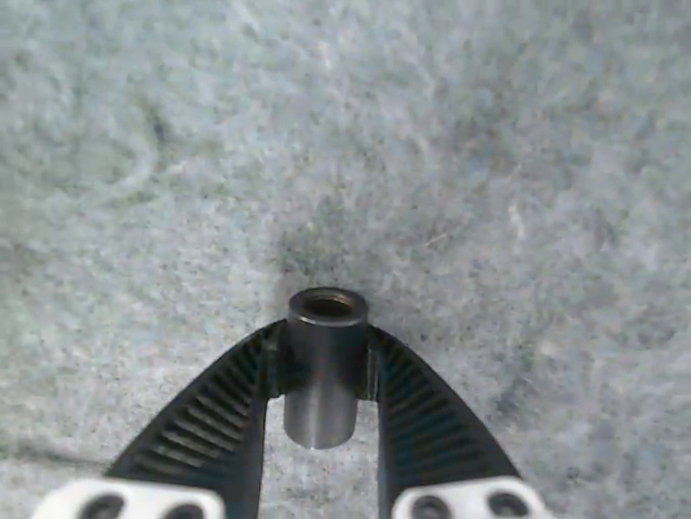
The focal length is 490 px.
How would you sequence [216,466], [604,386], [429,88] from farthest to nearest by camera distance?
[604,386] > [429,88] > [216,466]

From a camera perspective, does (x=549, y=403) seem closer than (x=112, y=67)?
No

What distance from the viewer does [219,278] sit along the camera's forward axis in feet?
0.387

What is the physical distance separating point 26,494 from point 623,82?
0.186 m

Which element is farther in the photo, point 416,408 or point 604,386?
point 604,386

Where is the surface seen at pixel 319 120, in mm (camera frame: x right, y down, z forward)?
(-8, -30, 105)

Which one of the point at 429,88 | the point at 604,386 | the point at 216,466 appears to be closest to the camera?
the point at 216,466

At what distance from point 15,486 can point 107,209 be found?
9.0 centimetres

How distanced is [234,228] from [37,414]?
0.078 metres

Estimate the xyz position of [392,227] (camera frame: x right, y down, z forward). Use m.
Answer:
(0.008, -0.008, 0.113)

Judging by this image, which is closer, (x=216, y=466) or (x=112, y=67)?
(x=216, y=466)

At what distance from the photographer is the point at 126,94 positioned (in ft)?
0.341

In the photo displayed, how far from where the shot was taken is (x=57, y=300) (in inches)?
4.74

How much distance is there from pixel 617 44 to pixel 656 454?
0.339ft

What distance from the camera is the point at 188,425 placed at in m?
0.088

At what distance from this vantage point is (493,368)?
0.123 m

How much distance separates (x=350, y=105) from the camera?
0.341 ft

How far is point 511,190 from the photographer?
10.9 centimetres

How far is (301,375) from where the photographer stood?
0.109 meters

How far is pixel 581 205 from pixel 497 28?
0.042 meters

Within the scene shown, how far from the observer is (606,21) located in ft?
0.318

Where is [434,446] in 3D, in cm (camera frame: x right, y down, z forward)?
(1.4, 3.3, 8.7)
